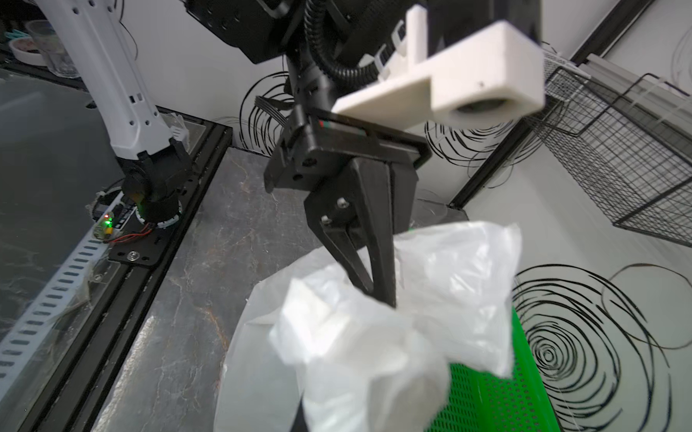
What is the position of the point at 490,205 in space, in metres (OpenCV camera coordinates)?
(0.416, -0.030, 0.783)

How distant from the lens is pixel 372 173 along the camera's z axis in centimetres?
13.8

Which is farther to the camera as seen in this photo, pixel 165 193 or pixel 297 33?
pixel 165 193

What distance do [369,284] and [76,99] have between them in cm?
79.6

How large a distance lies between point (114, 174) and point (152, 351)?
33.6 centimetres

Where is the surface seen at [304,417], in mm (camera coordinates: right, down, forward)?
(-10, 46, 63)

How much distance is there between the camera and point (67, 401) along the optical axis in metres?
0.281

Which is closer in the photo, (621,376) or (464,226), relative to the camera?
(464,226)

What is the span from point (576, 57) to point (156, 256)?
906 millimetres

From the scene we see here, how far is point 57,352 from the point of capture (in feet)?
0.978

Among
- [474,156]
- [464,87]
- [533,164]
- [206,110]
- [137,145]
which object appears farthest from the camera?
[474,156]

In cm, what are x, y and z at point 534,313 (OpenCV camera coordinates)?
(41.6, 20.1, 61.0)

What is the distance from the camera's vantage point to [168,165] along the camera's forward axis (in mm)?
362

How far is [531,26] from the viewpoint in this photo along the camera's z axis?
90 mm

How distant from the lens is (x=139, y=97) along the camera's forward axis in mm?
314

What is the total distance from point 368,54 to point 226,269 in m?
0.400

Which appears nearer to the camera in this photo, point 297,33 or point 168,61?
point 297,33

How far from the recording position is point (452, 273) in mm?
109

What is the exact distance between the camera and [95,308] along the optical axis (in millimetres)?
340

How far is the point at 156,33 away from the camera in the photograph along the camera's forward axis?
0.526 meters

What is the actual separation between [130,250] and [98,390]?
0.179m

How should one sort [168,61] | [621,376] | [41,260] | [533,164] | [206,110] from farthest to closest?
[533,164], [206,110], [168,61], [621,376], [41,260]

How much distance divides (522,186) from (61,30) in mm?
893
